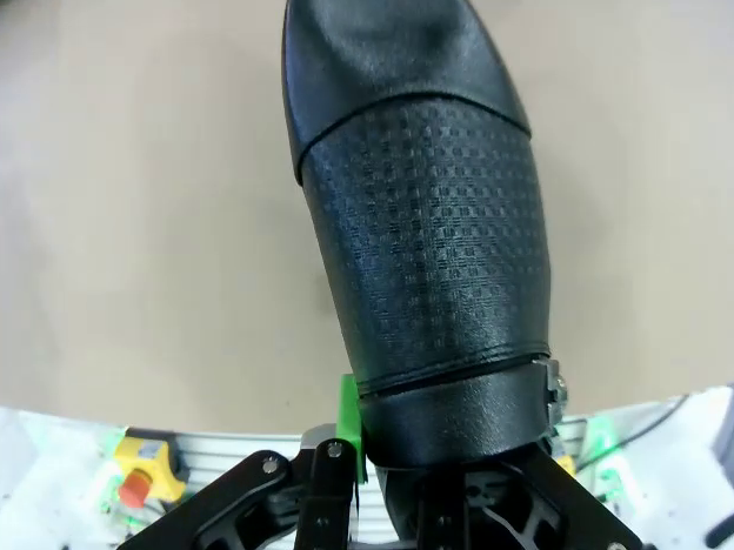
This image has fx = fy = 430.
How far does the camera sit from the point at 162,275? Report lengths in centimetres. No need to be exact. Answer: 26 centimetres
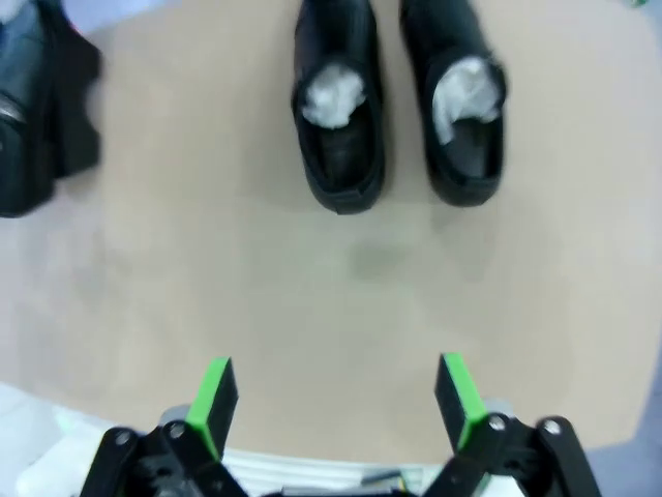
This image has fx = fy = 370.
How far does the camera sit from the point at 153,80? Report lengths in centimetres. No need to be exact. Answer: 39 centimetres
